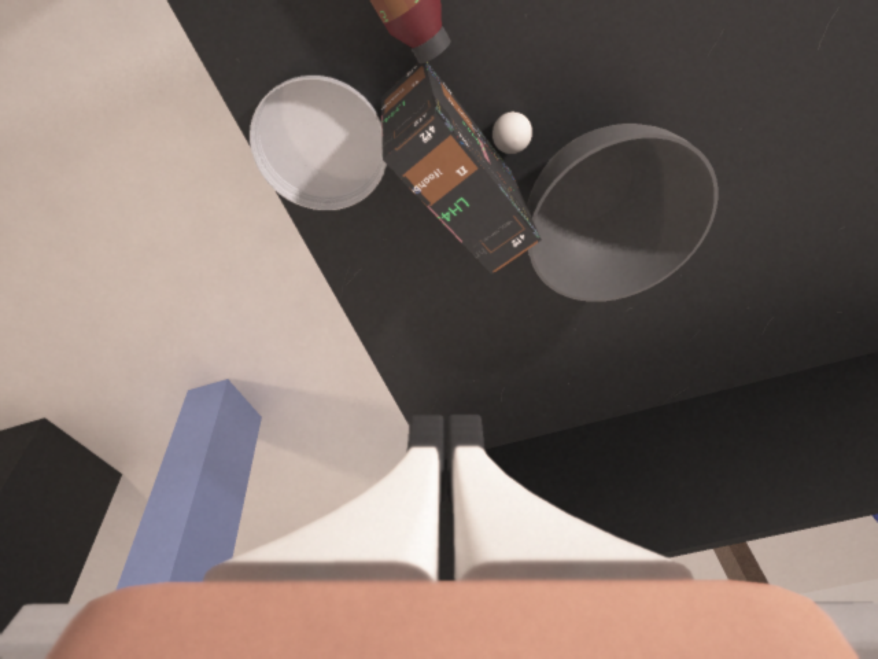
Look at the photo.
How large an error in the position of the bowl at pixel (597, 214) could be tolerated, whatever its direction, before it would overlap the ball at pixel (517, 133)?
about 1.0 inches
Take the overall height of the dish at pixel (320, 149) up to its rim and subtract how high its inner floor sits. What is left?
about 0.8 inches
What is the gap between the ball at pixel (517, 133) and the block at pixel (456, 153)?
about 0.2 inches
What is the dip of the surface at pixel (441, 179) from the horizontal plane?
about 0 deg
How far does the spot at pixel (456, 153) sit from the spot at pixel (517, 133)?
about 4.8 inches
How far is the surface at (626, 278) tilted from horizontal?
about 80 deg
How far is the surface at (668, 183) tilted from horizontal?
about 59 deg
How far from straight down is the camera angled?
about 42 deg
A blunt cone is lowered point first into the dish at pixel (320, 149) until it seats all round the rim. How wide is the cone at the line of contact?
about 4.7 inches
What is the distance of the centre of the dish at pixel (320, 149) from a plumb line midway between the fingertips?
about 4.7 inches
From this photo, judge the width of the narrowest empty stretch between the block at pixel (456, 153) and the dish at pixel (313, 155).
about 0.3 inches
